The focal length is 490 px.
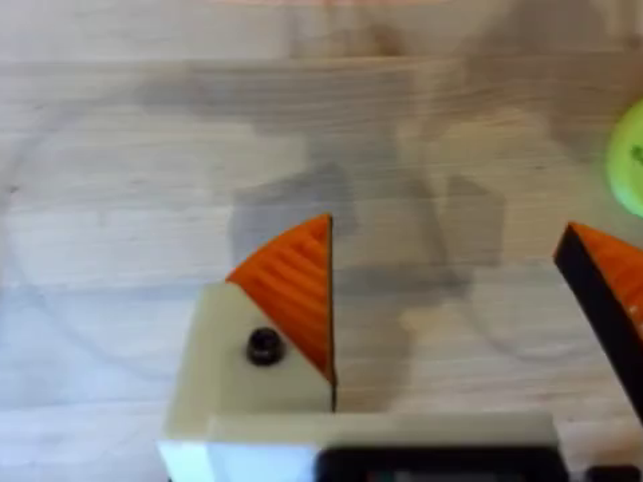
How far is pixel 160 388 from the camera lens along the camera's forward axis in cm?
35.5

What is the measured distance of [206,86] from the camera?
32.8cm

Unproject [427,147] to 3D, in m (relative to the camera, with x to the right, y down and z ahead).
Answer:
(0.074, -0.065, 0.339)

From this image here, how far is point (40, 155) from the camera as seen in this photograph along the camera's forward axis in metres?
0.32

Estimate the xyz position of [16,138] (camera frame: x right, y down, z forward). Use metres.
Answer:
(-0.199, -0.067, 0.321)

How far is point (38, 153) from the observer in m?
0.32

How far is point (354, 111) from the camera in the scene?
1.084 ft

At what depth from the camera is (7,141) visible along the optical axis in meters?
0.32

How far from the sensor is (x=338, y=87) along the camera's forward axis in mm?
332

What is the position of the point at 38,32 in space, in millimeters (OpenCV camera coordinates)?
(-180, -132, 314)

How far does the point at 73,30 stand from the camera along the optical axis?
315 millimetres

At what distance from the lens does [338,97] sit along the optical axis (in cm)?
33.2
